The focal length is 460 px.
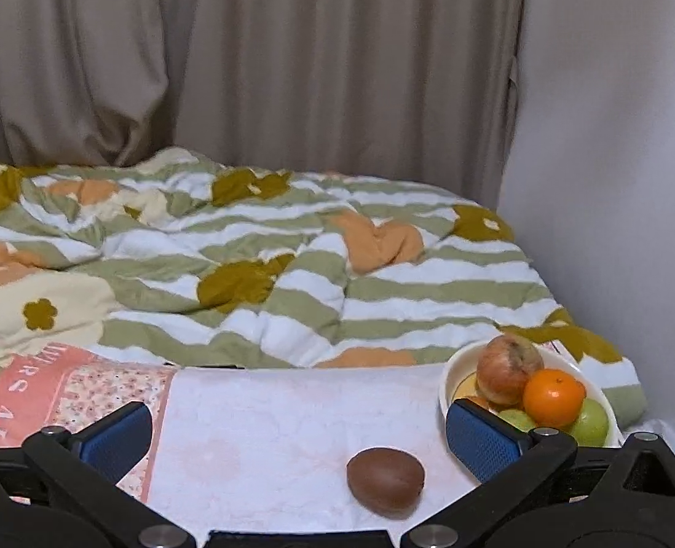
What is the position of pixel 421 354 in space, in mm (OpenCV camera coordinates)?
(134, 126, 715)

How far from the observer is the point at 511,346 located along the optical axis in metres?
0.43

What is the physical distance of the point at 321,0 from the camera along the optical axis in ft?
3.95

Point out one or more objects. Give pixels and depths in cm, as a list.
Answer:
- brown kiwi [384,481]: 32.5 cm
- bowl [458,371]: 45.5 cm
- white wall [668,180]: 76.5 cm
- striped flowered quilt [187,265]: 88.1 cm

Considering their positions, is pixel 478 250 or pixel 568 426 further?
pixel 478 250

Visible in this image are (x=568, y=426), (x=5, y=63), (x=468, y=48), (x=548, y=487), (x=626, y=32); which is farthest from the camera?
(x=468, y=48)

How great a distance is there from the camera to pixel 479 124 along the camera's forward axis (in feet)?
4.81

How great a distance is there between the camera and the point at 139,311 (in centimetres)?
76.4

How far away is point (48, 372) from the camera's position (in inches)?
15.65

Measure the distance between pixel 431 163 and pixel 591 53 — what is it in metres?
0.74

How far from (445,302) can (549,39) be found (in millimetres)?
872

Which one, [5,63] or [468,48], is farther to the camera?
[468,48]

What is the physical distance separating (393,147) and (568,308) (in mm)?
779

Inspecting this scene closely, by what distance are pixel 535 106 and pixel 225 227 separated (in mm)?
965

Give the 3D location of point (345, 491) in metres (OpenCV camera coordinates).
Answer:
(0.009, 0.178, 0.348)

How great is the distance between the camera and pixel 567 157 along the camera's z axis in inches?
43.59

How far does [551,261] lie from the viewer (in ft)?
3.96

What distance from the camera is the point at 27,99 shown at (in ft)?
3.60
